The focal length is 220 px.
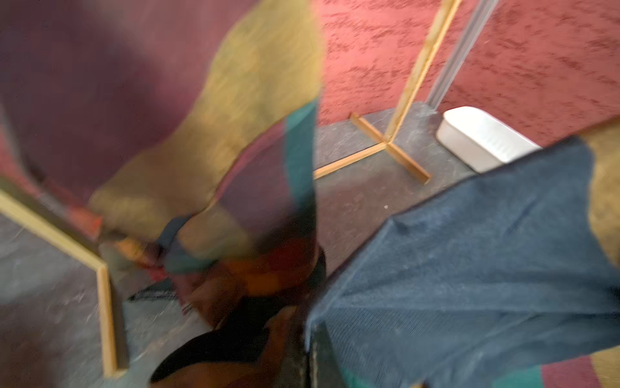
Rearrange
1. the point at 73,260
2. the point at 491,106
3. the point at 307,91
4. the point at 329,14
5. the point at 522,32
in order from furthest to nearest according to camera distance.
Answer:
the point at 491,106 > the point at 522,32 > the point at 329,14 > the point at 73,260 > the point at 307,91

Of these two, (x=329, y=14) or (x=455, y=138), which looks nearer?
(x=329, y=14)

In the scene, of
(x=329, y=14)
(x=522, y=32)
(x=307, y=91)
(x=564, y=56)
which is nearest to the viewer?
(x=307, y=91)

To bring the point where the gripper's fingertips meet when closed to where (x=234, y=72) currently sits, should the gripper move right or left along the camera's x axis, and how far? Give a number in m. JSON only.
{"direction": "left", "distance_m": 0.020}

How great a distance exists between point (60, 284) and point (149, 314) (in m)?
0.13

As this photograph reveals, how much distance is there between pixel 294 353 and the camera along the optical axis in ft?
0.22

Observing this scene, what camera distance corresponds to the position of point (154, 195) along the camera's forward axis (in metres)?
0.09

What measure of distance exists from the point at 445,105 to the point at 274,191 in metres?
0.89

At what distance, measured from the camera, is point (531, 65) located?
1.838 feet

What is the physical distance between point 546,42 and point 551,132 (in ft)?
0.67

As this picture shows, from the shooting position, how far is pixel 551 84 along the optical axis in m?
0.54

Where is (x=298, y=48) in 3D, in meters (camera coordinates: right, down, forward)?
(-0.003, -0.039, 0.063)

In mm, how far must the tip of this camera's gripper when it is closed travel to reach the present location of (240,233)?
60

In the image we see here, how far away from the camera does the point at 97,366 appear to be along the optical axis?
0.25 meters

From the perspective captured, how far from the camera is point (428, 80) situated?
71.9 cm

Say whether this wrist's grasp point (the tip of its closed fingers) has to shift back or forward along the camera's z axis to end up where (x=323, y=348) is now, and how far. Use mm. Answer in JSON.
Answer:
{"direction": "back", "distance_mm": 27}

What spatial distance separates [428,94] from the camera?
2.543 ft

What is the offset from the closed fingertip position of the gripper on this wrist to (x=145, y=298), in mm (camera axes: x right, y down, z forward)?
(-219, 84, 199)

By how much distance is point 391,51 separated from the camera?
55.3 centimetres

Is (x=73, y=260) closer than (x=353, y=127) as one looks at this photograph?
Yes

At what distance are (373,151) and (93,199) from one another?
1.767 ft

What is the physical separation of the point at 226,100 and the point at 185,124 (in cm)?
1.4

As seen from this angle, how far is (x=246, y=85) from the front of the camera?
0.212 ft

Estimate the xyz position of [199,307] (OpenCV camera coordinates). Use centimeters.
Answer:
(-10.8, 10.7, 21.7)

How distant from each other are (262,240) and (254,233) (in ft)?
0.05

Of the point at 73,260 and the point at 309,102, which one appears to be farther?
the point at 73,260

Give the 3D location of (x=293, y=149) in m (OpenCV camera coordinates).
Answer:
(-0.006, -0.017, 0.094)
